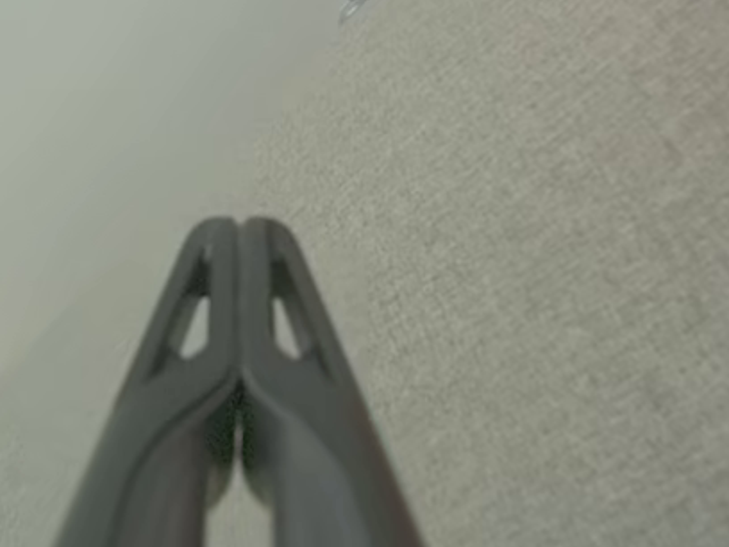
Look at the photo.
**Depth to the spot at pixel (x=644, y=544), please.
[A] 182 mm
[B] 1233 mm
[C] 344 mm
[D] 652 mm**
[A]

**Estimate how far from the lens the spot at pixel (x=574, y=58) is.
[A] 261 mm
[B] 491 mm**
[A]

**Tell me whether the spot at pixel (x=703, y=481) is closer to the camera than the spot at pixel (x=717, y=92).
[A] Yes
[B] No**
[A]

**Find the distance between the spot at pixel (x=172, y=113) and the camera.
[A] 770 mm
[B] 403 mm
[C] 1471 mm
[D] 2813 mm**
[A]

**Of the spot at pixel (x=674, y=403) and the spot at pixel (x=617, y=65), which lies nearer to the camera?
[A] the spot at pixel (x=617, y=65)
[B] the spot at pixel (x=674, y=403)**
[B]

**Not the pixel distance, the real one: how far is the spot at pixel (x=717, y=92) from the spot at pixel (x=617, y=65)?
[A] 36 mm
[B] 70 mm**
[A]

